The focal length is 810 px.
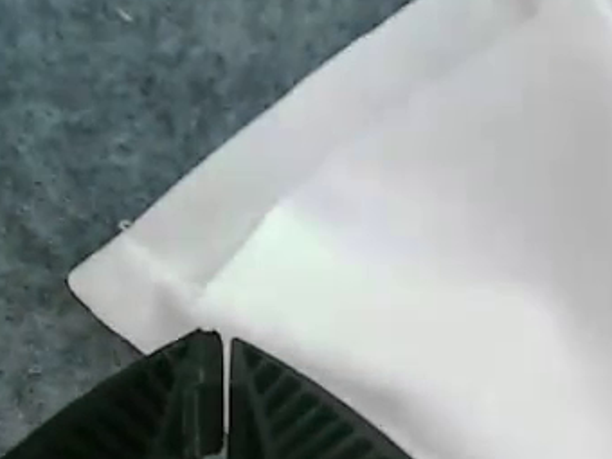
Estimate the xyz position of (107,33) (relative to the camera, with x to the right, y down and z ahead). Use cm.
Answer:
(-3.2, -3.2, 13.1)

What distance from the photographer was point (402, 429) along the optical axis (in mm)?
147

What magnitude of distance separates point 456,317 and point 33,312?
0.265 feet

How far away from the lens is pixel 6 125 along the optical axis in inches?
5.44

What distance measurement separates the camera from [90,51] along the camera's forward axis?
13.2 cm

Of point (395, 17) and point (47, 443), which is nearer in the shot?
point (47, 443)

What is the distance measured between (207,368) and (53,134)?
50mm

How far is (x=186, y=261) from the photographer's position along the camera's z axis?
0.14 m

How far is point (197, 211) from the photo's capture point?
0.458 feet

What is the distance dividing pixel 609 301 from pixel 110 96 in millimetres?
92

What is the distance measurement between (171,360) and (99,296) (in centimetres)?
3.7

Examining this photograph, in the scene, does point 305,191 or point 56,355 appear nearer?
point 305,191

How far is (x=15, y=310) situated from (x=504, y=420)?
95 mm

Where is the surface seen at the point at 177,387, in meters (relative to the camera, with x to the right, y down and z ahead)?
(-0.018, 0.023, 0.116)

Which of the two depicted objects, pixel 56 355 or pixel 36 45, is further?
pixel 56 355

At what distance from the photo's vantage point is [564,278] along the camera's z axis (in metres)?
0.14

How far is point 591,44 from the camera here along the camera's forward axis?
0.404 ft

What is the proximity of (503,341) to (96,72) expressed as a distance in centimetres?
8.4

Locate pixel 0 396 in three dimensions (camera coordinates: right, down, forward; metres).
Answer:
(-0.063, 0.035, 0.167)

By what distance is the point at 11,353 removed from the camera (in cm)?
16.2

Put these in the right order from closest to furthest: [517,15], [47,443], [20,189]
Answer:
[47,443] → [517,15] → [20,189]

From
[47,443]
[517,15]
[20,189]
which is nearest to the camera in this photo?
[47,443]

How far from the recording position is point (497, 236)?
5.40 inches
